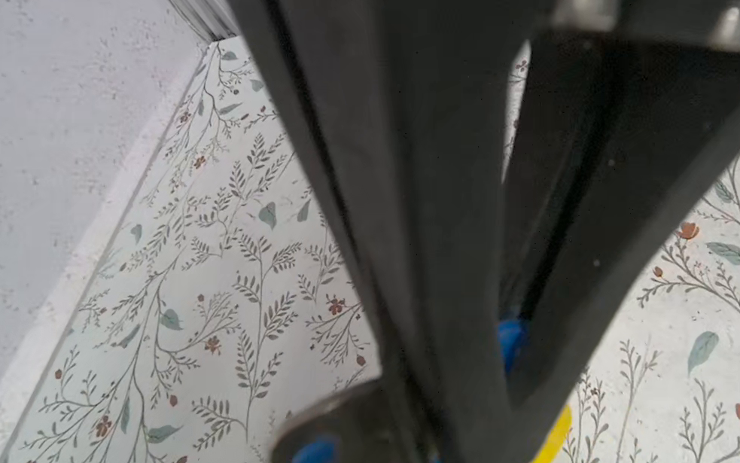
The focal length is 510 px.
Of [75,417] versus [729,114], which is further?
[75,417]

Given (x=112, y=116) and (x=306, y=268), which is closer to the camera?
(x=306, y=268)

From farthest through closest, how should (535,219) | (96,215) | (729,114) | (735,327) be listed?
(96,215) → (735,327) → (535,219) → (729,114)

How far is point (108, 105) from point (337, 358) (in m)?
0.446

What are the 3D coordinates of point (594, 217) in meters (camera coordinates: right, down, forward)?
(0.031, -0.002, 0.065)

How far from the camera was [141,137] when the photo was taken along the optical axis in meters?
0.676

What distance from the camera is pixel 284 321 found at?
0.411m

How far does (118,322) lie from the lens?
20.06 inches

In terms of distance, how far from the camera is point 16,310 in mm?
557

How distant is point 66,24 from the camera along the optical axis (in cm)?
62.7

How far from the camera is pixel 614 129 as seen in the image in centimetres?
6.4

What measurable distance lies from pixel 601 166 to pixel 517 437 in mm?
38

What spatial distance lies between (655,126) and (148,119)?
0.706m

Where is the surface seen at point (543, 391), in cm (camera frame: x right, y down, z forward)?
(2.5, 2.1, 6.7)

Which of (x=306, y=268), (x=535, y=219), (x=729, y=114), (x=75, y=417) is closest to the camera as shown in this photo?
(x=729, y=114)

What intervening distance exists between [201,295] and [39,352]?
0.190 meters

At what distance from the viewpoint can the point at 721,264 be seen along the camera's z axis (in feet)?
0.869

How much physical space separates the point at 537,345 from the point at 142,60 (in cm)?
72.0

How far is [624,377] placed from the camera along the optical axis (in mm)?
262

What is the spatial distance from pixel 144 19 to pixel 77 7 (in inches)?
3.08

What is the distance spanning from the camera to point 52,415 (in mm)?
484

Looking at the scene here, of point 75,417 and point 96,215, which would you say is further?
point 96,215

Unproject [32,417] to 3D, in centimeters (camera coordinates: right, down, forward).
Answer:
(-28.4, 15.4, 49.5)
